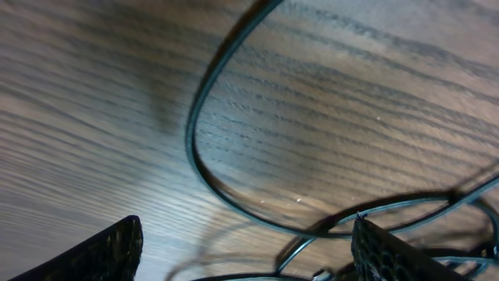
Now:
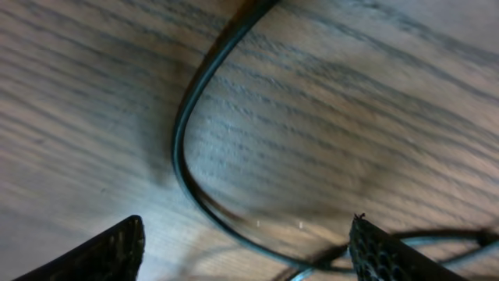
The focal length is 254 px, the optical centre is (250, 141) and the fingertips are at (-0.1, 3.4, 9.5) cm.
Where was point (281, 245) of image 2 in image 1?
[284, 218]
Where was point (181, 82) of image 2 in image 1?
[190, 88]
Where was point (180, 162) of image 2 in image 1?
[193, 153]
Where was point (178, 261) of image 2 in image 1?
[197, 241]
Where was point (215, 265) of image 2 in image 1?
[230, 242]
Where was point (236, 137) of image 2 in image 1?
[237, 128]
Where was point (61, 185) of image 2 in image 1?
[93, 181]
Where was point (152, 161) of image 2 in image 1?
[169, 154]
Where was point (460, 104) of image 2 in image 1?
[412, 86]
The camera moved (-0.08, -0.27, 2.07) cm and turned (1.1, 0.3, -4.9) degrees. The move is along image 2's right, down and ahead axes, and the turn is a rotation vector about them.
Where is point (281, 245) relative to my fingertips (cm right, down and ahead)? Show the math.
Match in image 1: (284, 218)
Lens distortion: small
Without the rotation = (284, 218) rotated by (-1.1, -0.3, 4.9) degrees = (276, 226)
Shift in y = 226 - 245 = -19 px
Pixels from centre = 226 - 141 = 85 px
Depth = (focal length * move down - pixels from centre * move ahead) / shift = (254 * (-0.27) - 85 * 2.07) / (-19) = (-68.58 - 175.95) / (-19) = -244.53 / (-19) = 12.9 cm
Right of the camera = (x - centre x) * depth / focal length = (281 - 250) * 12.9 / 254 = 1.6 cm
Down from the camera = (y - centre y) * depth / focal length = (245 - 141) * 12.9 / 254 = 5.3 cm
From the fingertips = (right, down, depth) - fingertips = (1.6, 5.3, 12.9) - (-0.1, 3.4, 9.5) = (1.7, 1.9, 3.4) cm
Between the fingers? no
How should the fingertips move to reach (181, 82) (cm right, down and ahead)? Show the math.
Match in image 1: (190, 88)
Lens distortion: small
Without the rotation = (190, 88) rotated by (-1.1, -0.3, 4.9) degrees = (193, 88)
Shift in x = 193 - 181 = 12 px
Pixels from centre = 193 - 250 = -57 px
Depth = (focal length * move right - pixels from centre * move ahead) / shift = (254 * (-0.08) - (-57) * 2.07) / 12 = (-20.32 - (-117.99)) / 12 = 97.67 / 12 = 8.1 cm
Right of the camera = (x - centre x) * depth / focal length = (181 - 250) * 8.1 / 254 = -2.2 cm
Down from the camera = (y - centre y) * depth / focal length = (82 - 141) * 8.1 / 254 = -1.9 cm
From the fingertips = (right, down, depth) - fingertips = (-2.2, -1.9, 8.1) - (-0.1, 3.4, 9.5) = (-2.1, -5.3, -1.4) cm
Between the fingers? no
